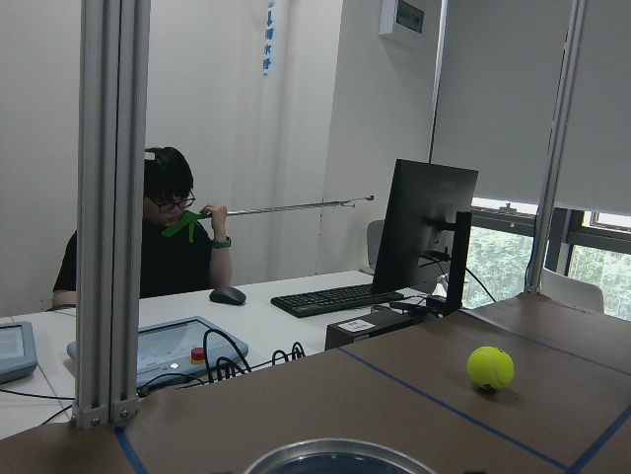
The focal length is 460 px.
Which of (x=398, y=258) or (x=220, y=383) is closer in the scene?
(x=220, y=383)

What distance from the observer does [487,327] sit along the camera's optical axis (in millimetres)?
1010

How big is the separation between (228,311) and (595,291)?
5.078ft

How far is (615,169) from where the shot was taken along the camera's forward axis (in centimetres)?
227.4

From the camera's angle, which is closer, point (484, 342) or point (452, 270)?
point (484, 342)

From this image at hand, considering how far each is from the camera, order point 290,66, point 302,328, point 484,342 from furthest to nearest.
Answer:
1. point 290,66
2. point 302,328
3. point 484,342

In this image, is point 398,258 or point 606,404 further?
point 398,258

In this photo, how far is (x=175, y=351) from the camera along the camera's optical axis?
92.1 cm

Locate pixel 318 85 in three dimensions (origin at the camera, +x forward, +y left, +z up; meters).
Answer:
(2.386, -0.018, 0.800)

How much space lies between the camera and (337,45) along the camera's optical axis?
7.531 feet

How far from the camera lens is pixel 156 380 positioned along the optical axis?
80.4 cm

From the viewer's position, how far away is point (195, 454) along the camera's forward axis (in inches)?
19.69

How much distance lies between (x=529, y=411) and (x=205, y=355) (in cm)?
55.5

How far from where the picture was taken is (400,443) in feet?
1.828

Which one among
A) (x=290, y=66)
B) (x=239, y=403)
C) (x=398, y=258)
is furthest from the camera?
(x=290, y=66)

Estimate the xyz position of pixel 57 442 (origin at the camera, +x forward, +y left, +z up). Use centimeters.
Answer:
(49.3, 27.9, -22.1)

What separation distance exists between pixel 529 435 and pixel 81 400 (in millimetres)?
558

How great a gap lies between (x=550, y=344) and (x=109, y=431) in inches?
32.81

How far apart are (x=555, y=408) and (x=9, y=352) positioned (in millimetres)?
944

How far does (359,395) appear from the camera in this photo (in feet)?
2.176

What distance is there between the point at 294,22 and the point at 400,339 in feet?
6.929

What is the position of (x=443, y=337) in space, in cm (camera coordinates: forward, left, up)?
(93.0, -25.9, -19.9)

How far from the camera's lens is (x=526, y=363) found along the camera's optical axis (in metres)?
0.835
